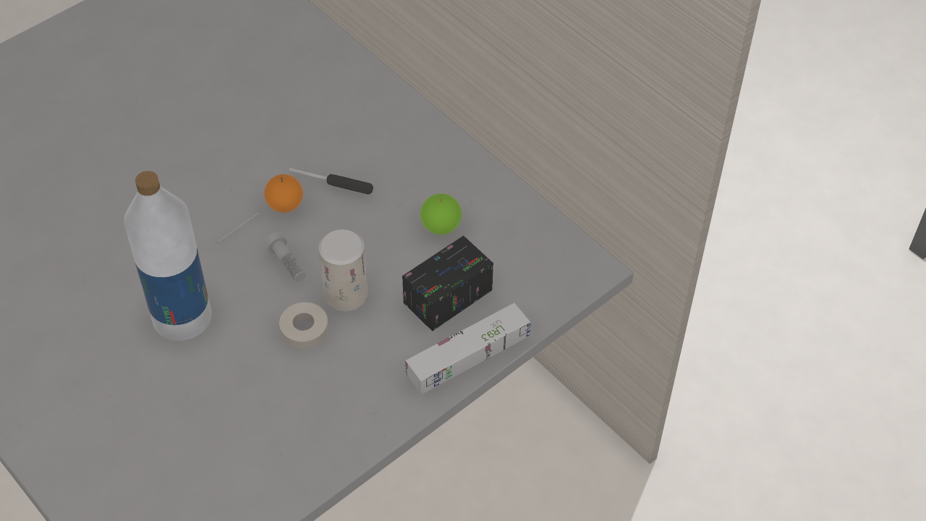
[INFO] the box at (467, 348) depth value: 2.0 m
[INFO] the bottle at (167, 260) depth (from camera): 1.9 m
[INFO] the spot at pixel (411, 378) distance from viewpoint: 2.0 m
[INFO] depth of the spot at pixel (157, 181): 1.9 m
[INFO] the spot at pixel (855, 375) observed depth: 2.9 m
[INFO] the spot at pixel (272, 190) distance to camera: 2.2 m
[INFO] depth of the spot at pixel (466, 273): 2.1 m
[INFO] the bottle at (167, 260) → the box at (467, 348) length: 0.4 m
